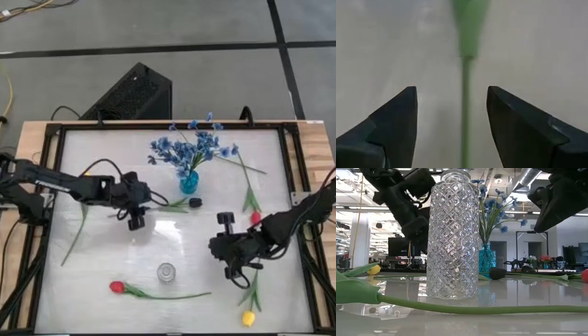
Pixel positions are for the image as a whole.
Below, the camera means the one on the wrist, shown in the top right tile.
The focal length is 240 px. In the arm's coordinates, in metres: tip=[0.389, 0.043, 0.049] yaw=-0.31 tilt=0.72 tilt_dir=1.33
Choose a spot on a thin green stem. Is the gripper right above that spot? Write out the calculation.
Thin green stem: at (466, 105)
Going straight down, the gripper lands at: (450, 114)
Offset right in the image ≈ 0.010 m
Offset up in the image ≈ 0.005 m
Image right, in the arm's axes = (cos(yaw), sin(yaw)) = (cos(-0.31), sin(-0.31)) = (0.952, -0.305)
Image up, in the arm's axes = (-sin(yaw), cos(yaw)) = (0.305, 0.952)
Move = offset right * image right + offset up * image up = 0.010 * (0.952, -0.305) + 0.005 * (0.305, 0.952) = (0.011, 0.002) m
New position = tip + move = (0.389, 0.043) + (0.011, 0.002) = (0.400, 0.045) m
Distance to move = sqrt(0.011^2 + 0.002^2) = 0.011 m
Lined up (within 0.02 m)? 0.011 < 0.02, so yes
